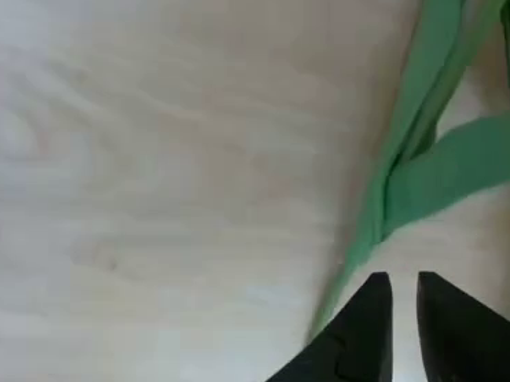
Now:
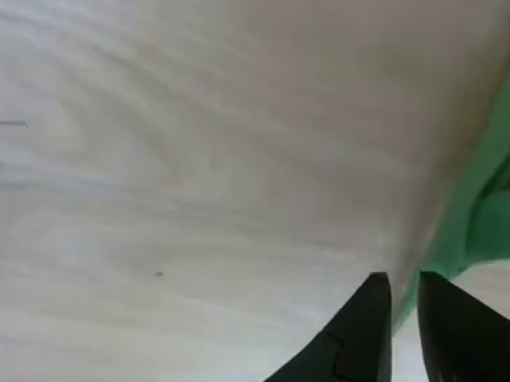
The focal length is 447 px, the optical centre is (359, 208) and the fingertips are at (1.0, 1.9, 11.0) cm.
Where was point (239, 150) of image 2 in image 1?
[181, 145]
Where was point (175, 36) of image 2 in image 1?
[113, 45]
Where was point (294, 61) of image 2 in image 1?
[224, 64]
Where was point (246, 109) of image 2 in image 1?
[184, 108]
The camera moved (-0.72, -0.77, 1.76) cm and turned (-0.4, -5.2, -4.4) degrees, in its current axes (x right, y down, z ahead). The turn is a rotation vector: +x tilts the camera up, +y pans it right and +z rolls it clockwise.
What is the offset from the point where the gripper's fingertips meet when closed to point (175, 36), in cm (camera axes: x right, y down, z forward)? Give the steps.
Same point in image 1: (113, 45)
Lens distortion: small
Corrected for the turn = (113, 45) rotated by (0.4, 5.2, 4.4) degrees = (175, 32)
Parallax in y = 32 - 36 = -4 px, too small to triangulate
Estimated depth: about 9.2 cm
Right of the camera = (x - centre x) * depth / focal length = (175 - 359) * 9.2 / 447 = -3.8 cm
Down from the camera = (y - centre y) * depth / focal length = (36 - 208) * 9.2 / 447 = -3.5 cm
Offset = (right, down, depth) - fingertips = (-3.8, -3.5, 9.2) - (1.0, 1.9, 11.0) = (-4.8, -5.4, -1.8) cm
Between the fingers? no
